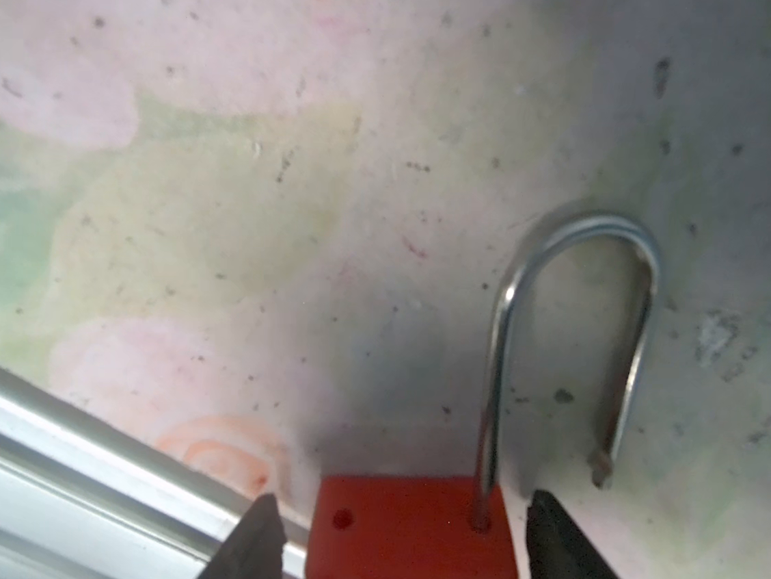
Scanning the picture right to left like Arabic text, which would you reach first, the red padlock near [410, 541] or the shackle near [556, 233]?
A. the shackle B. the red padlock
A
In a photo editor, should I drag the red padlock near [410, 541] left or right to bring it horizontally closer to the shackle near [556, 233]?
A. right B. left
A
